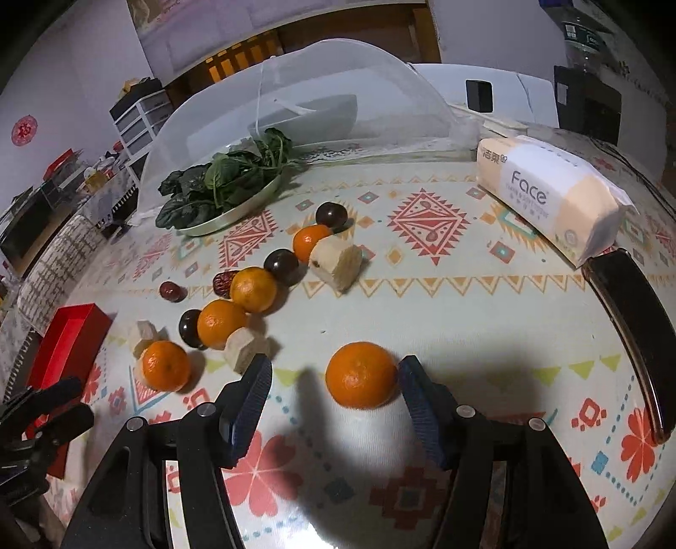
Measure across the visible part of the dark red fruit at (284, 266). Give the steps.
Actual span: about 2.6 cm
Endpoints: (270, 253), (295, 276)
Span in pixels = sqrt((295 - 270)^2 + (276 - 253)^2) = 34 px
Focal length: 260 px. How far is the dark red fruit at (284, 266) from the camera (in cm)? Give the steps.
Depth = focal length * actual span / span in pixels = 260 * 2.6 / 34 = 19.9 cm
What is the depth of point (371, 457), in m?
0.108
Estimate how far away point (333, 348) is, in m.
0.153
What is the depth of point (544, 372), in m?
0.105
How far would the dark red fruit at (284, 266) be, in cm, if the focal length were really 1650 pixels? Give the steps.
Depth = focal length * actual span / span in pixels = 1650 * 2.6 / 34 = 126.2 cm
